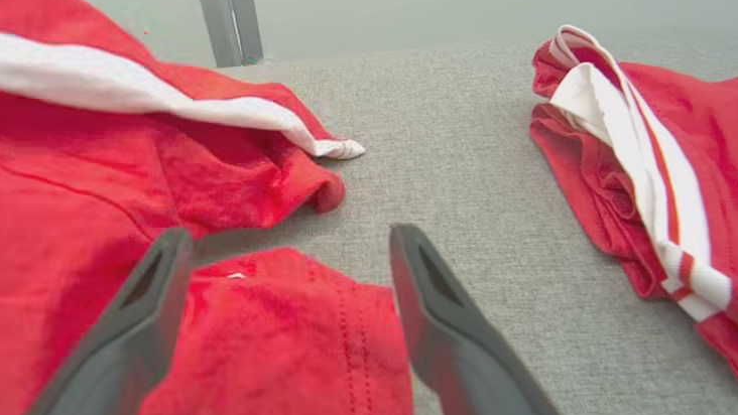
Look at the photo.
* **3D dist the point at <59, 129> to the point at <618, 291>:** 21.1 cm
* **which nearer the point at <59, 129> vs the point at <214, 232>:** the point at <59, 129>
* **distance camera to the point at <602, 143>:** 23.3 cm
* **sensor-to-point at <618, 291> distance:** 20.2 cm
